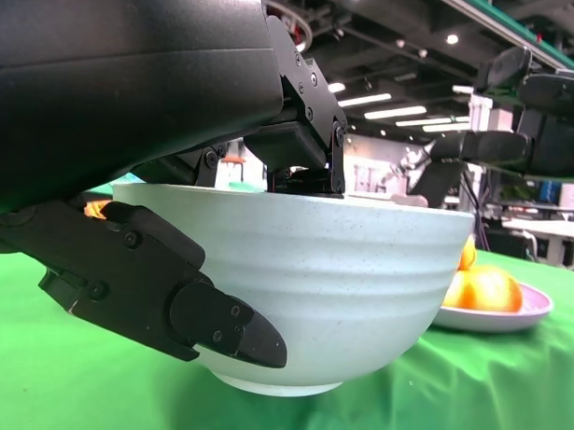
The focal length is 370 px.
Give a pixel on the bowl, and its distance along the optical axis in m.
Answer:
[360, 265], 0.107 m

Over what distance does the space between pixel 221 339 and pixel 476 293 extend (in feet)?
1.140

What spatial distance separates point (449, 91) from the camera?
19.712 feet

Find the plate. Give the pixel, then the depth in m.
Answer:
[508, 315], 0.323 m

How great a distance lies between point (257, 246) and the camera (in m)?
0.104

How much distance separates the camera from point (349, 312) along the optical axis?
112 mm

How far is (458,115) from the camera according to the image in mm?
6222

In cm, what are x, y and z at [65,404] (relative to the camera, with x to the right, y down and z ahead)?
(-12.8, 10.9, 20.9)

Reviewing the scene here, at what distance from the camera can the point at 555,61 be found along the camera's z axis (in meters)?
4.773

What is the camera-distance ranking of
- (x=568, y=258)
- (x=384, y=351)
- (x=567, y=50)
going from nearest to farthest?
1. (x=384, y=351)
2. (x=568, y=258)
3. (x=567, y=50)

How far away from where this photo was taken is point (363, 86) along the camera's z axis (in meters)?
6.019

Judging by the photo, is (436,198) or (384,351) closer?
(384,351)

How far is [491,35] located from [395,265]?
591.7 centimetres

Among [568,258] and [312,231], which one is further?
[568,258]

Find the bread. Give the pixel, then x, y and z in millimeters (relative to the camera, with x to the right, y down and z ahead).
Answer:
[484, 288], at (198, 74, 363)

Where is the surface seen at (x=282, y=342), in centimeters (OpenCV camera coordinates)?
(-0.1, 3.6, 10.2)

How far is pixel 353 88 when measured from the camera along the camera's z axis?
6.025m

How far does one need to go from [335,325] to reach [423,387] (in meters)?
0.177

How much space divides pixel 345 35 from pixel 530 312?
590.0 centimetres

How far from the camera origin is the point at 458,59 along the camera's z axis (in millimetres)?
5487
